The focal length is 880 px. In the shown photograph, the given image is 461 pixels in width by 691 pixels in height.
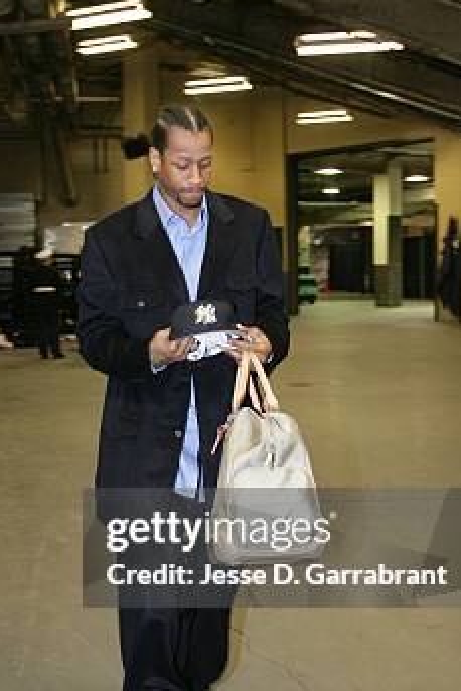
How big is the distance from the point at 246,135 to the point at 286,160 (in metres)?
1.02

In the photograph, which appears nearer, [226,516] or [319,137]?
[226,516]

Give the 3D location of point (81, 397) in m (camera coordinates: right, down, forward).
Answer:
(-1.35, 0.47, 7.92)

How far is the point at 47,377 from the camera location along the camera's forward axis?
372 inches

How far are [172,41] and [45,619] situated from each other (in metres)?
12.4

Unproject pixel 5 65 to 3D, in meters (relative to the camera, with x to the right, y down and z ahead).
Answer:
(-2.90, -3.60, 11.16)

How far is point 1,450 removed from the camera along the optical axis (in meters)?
5.63

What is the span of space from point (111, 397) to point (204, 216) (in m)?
0.48

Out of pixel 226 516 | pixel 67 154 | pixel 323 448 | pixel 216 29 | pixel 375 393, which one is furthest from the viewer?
pixel 67 154

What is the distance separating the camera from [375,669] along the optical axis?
8.58ft

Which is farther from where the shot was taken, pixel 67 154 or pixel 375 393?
pixel 67 154

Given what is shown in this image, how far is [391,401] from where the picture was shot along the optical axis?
7.47m

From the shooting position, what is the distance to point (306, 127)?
1819cm

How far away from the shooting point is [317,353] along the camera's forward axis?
452 inches

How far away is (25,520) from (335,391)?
14.6 feet

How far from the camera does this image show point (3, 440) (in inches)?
234

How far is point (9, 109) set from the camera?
13.2 meters

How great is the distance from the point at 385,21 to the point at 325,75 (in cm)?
401

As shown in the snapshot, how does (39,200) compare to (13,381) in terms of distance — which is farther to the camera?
(39,200)

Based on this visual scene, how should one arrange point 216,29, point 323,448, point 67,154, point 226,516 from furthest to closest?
point 67,154
point 216,29
point 323,448
point 226,516

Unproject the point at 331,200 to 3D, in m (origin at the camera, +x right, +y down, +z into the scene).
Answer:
(3.42, -4.96, 30.37)

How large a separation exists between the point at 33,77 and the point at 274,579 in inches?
423

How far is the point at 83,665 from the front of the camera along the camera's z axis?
8.54ft
